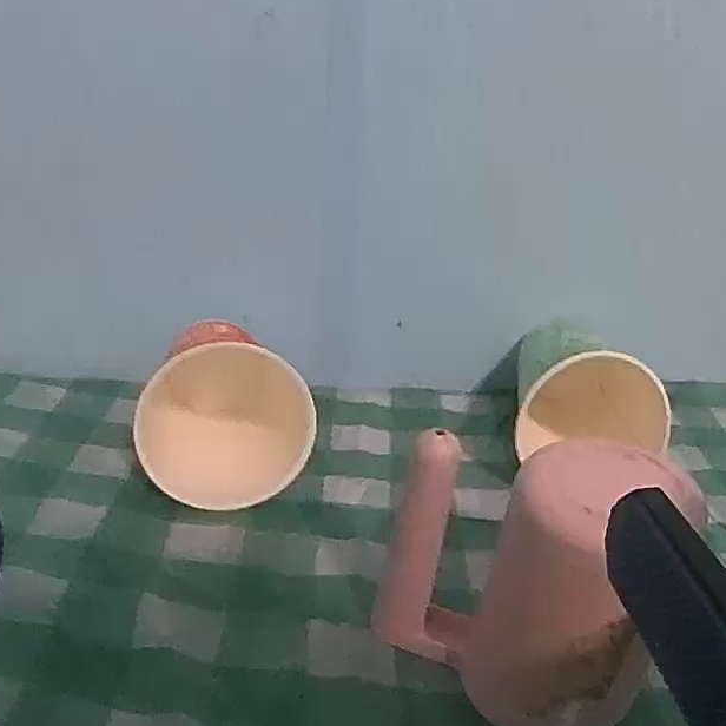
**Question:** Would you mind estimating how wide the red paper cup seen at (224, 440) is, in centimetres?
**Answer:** It's about 9 centimetres across.

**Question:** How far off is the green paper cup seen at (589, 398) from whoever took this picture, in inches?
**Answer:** That's 15 inches.

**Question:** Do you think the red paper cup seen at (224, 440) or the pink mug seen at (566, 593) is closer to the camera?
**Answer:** The pink mug is the nearer one.

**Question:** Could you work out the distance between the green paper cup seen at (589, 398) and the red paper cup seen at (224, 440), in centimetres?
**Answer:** 21 centimetres

